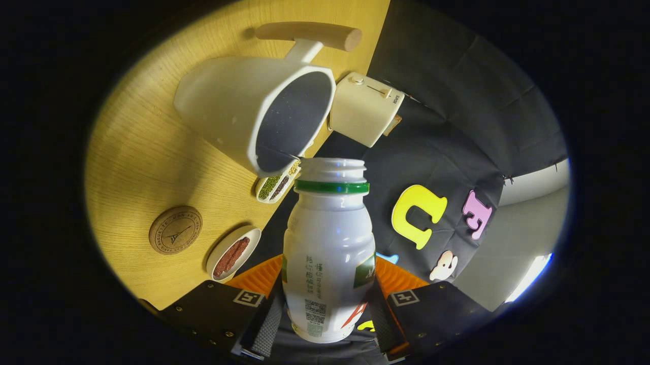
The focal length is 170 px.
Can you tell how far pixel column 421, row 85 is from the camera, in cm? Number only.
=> 55.5
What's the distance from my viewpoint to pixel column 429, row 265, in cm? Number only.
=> 64.3
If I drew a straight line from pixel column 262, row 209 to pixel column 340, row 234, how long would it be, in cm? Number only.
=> 27.9
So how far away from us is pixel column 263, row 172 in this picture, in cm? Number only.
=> 6.7
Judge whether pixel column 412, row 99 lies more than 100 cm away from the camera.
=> No.
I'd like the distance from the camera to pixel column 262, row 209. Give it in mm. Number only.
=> 319
